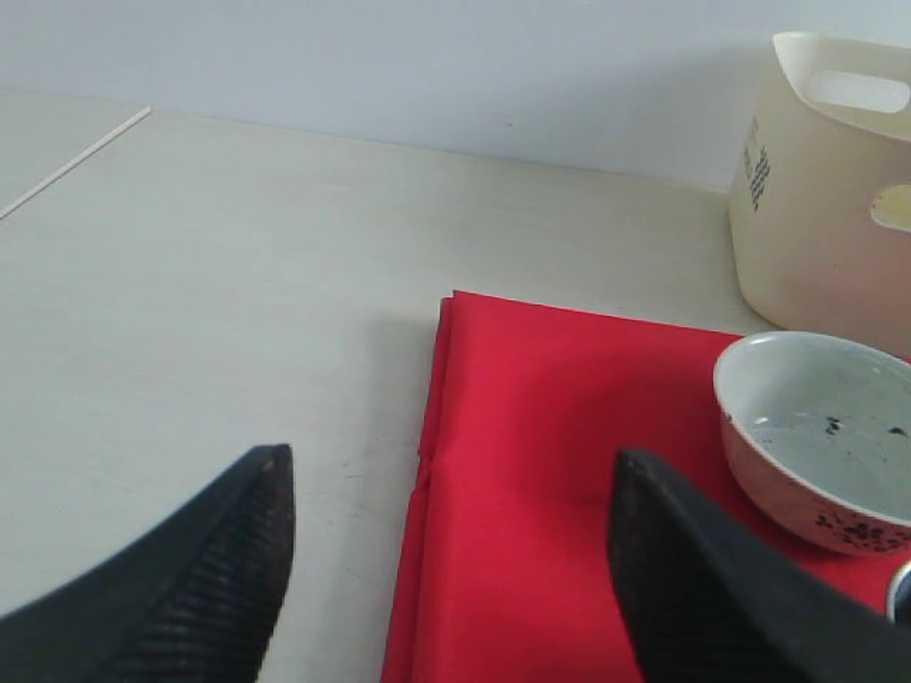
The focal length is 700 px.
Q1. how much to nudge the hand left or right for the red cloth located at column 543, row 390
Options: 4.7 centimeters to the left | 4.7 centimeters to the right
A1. 4.7 centimeters to the right

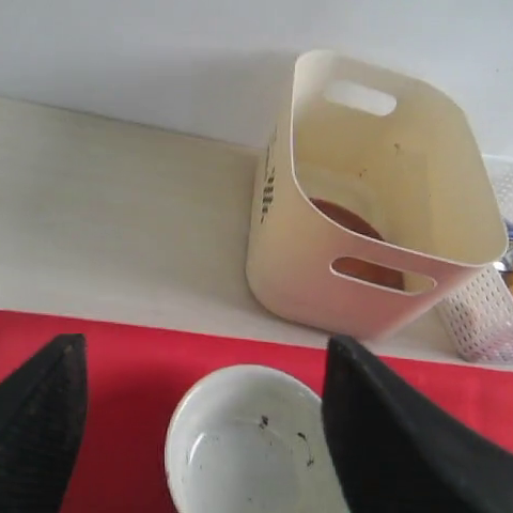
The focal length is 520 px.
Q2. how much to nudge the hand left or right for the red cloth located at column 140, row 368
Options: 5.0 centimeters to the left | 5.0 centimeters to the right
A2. 5.0 centimeters to the left

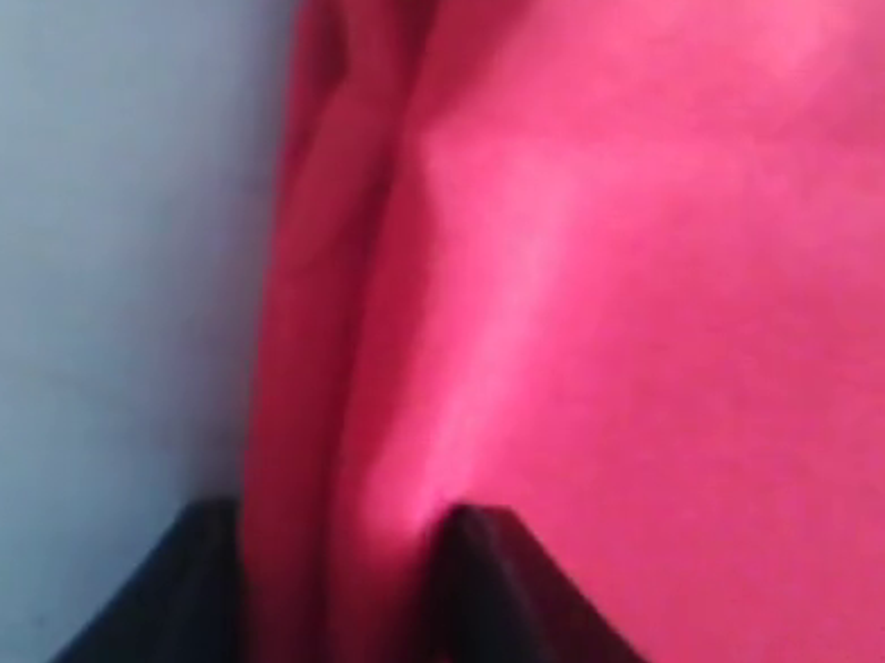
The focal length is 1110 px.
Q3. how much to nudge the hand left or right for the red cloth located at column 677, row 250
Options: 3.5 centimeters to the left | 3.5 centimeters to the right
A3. 3.5 centimeters to the right

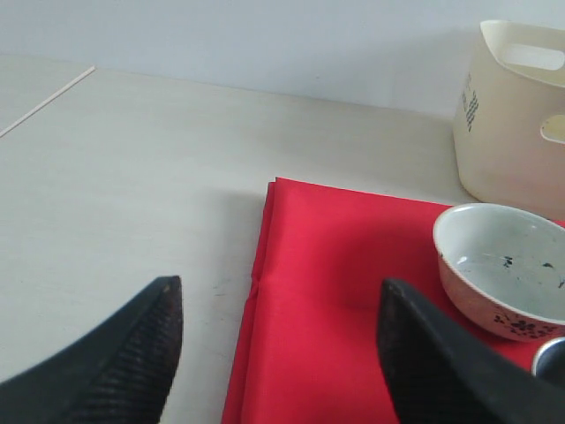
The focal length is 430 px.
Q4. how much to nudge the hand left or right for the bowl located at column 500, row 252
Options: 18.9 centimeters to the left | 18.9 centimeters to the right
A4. 18.9 centimeters to the right

